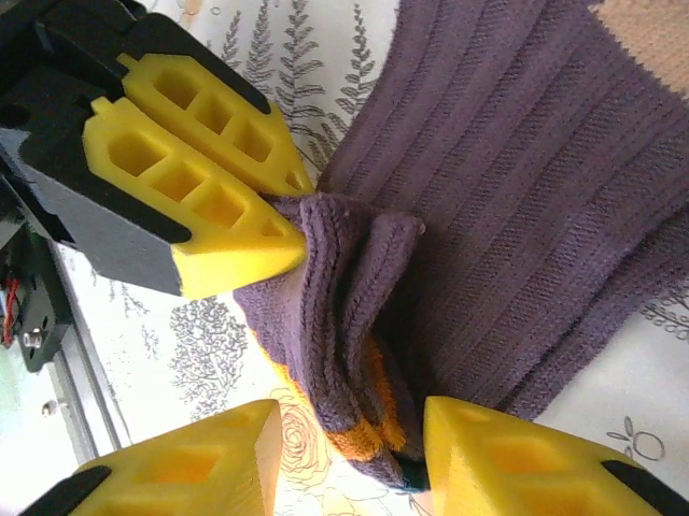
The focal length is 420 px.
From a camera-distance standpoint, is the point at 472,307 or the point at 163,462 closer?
the point at 163,462

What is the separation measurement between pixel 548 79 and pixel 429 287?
6.2cm

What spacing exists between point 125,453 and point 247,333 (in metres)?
0.103

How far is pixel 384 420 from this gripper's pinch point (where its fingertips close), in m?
0.015

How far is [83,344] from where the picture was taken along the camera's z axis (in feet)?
0.872

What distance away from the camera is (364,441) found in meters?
0.100

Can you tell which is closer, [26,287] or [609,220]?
[609,220]

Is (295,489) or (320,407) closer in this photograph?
(320,407)

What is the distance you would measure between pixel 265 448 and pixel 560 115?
10.0 centimetres

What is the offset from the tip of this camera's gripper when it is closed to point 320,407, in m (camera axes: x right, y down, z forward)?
(-0.008, -0.001, 0.004)

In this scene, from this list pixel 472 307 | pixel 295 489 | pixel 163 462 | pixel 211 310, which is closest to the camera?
pixel 163 462

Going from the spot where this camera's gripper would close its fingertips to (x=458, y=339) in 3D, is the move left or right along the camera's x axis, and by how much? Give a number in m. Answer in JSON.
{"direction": "right", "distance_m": 0.029}

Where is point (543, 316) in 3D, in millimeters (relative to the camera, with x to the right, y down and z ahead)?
(48, 15, 104)

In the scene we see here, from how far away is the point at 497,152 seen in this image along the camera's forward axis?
0.361 feet

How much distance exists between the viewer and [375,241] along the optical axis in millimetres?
106

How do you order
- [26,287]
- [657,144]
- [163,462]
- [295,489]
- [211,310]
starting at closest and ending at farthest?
[163,462] → [657,144] → [295,489] → [211,310] → [26,287]

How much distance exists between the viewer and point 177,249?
0.098 m

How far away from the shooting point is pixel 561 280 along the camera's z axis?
0.101 metres

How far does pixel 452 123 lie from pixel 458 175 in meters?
0.015

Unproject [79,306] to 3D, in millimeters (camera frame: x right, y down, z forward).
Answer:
(-174, 32, 270)

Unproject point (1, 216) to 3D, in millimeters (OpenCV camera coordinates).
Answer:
(-96, -11, 116)

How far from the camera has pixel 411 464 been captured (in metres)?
0.110

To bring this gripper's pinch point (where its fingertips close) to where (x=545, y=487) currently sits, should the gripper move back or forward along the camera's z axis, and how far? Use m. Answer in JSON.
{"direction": "back", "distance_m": 0.035}

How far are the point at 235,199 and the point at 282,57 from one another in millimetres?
77

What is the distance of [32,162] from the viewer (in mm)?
86

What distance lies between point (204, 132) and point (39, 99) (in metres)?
0.036

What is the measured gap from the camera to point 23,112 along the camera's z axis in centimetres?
9.1
